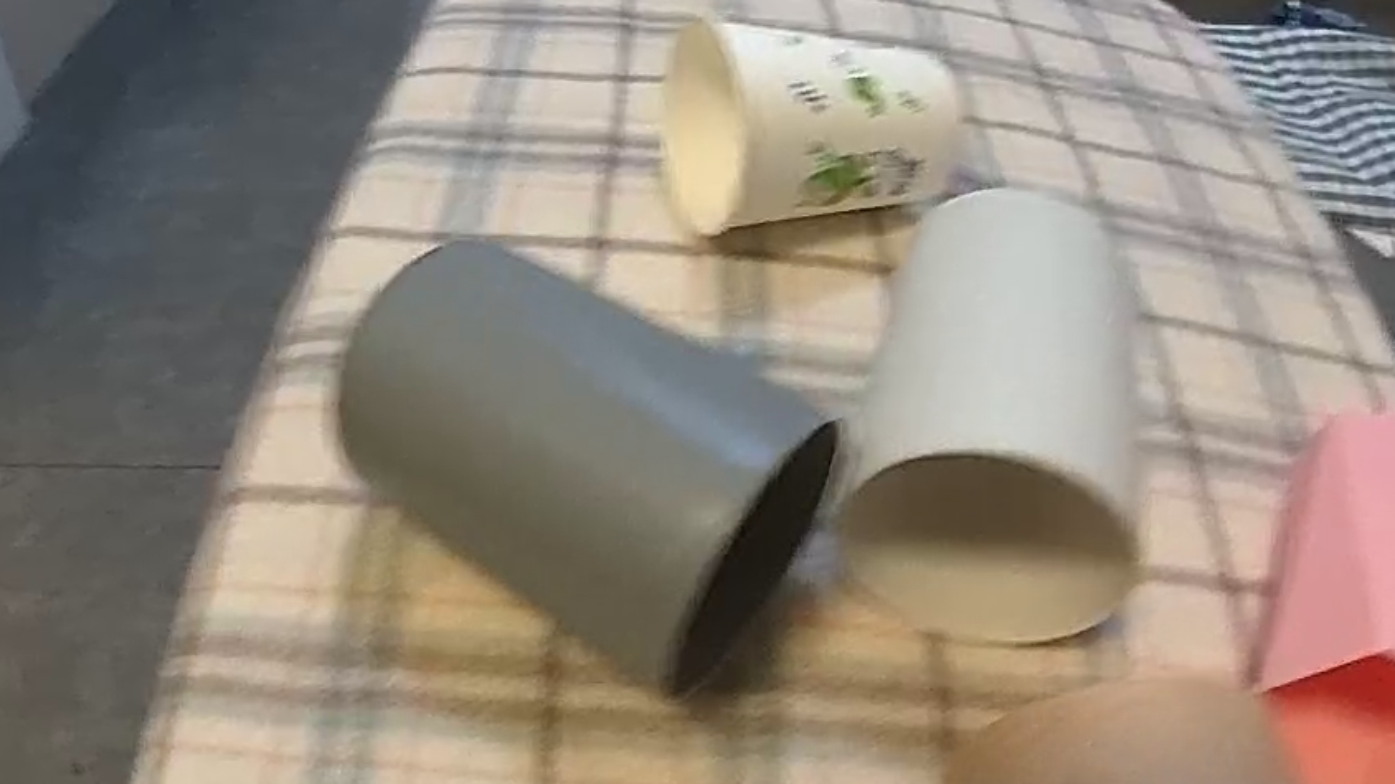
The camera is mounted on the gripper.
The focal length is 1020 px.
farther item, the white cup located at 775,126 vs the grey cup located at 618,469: The white cup.
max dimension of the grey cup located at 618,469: 11.3 centimeters.
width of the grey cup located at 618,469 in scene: 6.2 centimeters.
